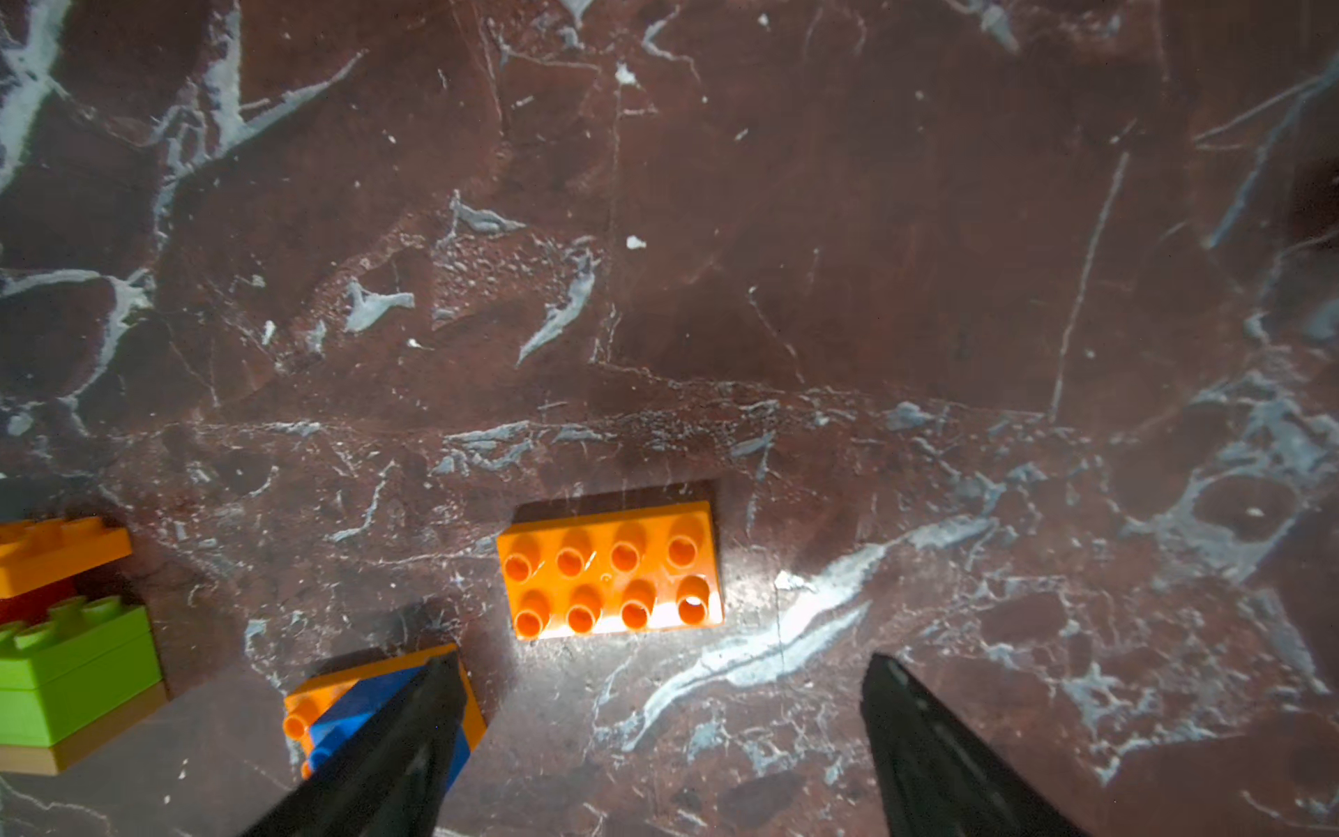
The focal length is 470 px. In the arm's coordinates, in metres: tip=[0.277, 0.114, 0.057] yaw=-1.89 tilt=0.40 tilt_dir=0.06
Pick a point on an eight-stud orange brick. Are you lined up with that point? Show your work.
Eight-stud orange brick: at (611, 569)
Where the gripper would land: (681, 593)
Error right in the picture ~ -0.020 m
Error up in the picture ~ 0.004 m
Picture right, in the arm's axes = (cos(yaw), sin(yaw)) = (cos(-1.89), sin(-1.89)) = (-0.314, -0.949)
Picture up, in the arm's axes = (-sin(yaw), cos(yaw)) = (0.949, -0.314)
Move = error right * picture right + error up * picture up = -0.020 * (-0.314, -0.949) + 0.004 * (0.949, -0.314) = (0.010, 0.018) m
Target = tip + move = (0.277, 0.114) + (0.010, 0.018) = (0.287, 0.132) m
Distance to move = sqrt(0.010**2 + 0.018**2) = 0.021 m
Lined up (within 0.02 m)? 0.021 >= 0.02, so no
